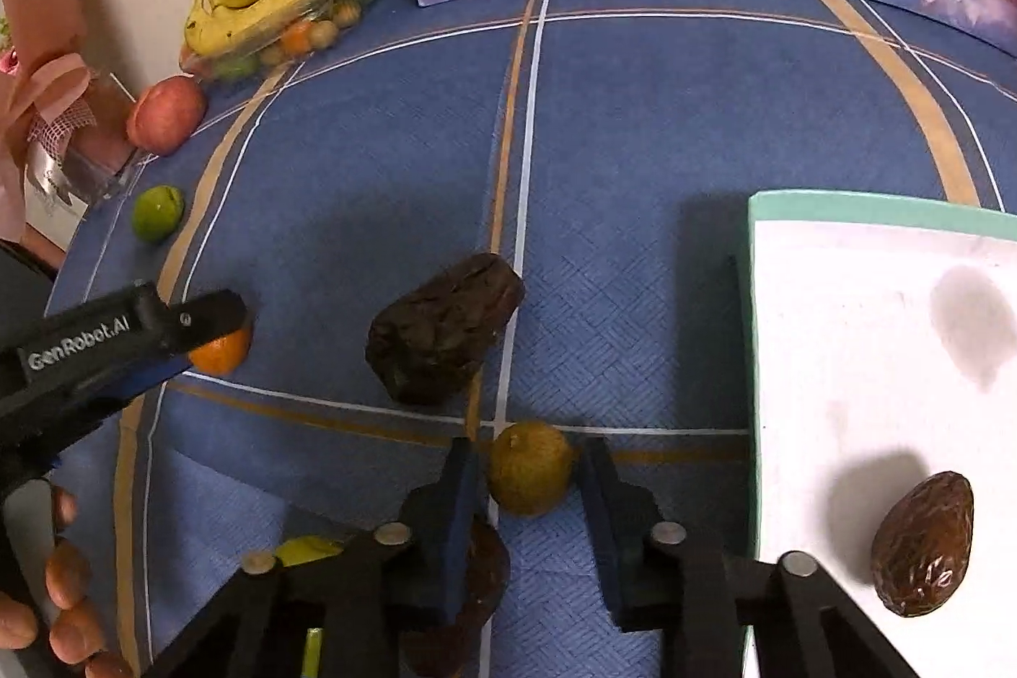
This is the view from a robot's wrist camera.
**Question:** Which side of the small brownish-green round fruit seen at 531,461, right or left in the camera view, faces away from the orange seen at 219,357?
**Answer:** right

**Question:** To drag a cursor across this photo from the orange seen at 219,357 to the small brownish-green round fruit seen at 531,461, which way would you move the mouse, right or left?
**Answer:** right

